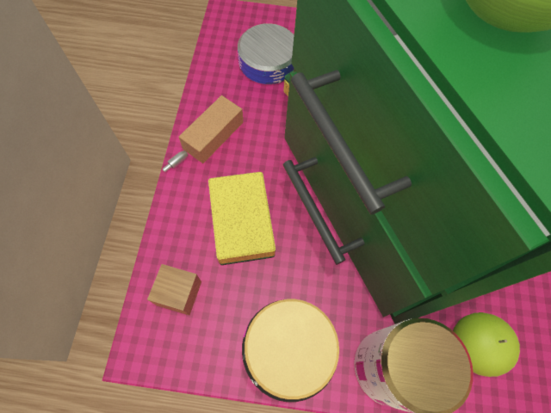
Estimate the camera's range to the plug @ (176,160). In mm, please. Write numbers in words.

Four hundred eighty-nine millimetres.

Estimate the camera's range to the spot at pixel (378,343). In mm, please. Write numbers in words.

Three hundred forty millimetres.

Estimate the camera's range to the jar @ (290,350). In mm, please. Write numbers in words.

Two hundred eighty millimetres.

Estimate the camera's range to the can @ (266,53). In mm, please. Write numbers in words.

Five hundred thirty millimetres.

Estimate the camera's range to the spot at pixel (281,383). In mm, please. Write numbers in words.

Two hundred seventy-two millimetres.

